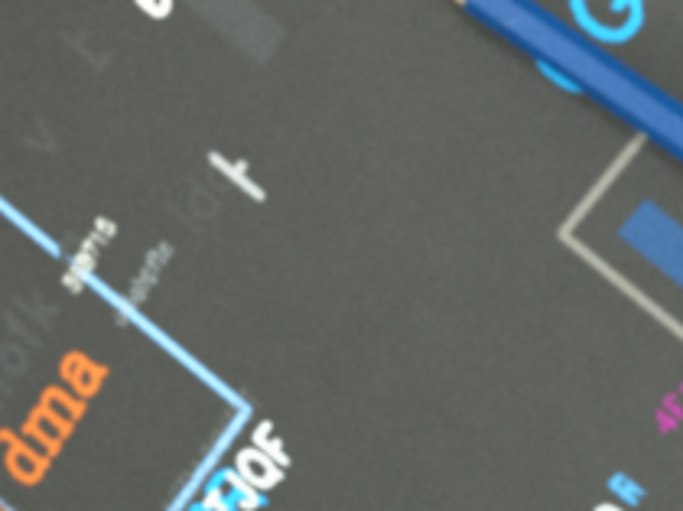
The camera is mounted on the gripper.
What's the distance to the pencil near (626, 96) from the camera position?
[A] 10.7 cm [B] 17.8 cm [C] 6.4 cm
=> B
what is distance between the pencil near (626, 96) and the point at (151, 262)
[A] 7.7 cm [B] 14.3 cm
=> B
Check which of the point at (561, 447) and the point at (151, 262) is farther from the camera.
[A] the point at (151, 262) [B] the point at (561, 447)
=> A
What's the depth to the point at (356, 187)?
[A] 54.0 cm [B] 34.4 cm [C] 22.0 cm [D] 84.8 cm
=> C
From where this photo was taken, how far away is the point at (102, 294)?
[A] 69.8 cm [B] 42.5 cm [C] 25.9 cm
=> C
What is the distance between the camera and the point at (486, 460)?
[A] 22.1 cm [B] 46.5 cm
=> A
